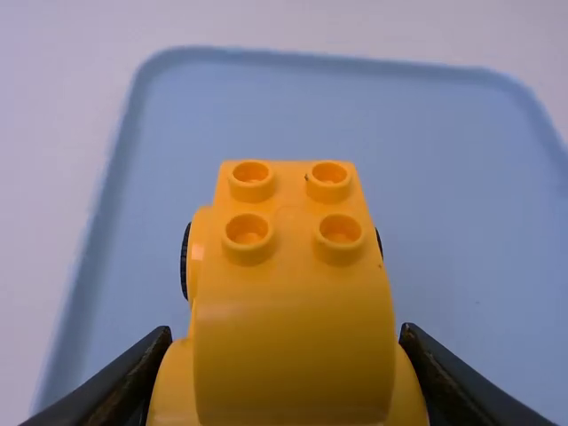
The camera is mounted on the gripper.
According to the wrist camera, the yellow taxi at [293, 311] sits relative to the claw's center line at 3.4 cm up.
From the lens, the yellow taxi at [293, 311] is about 5.7 cm away.
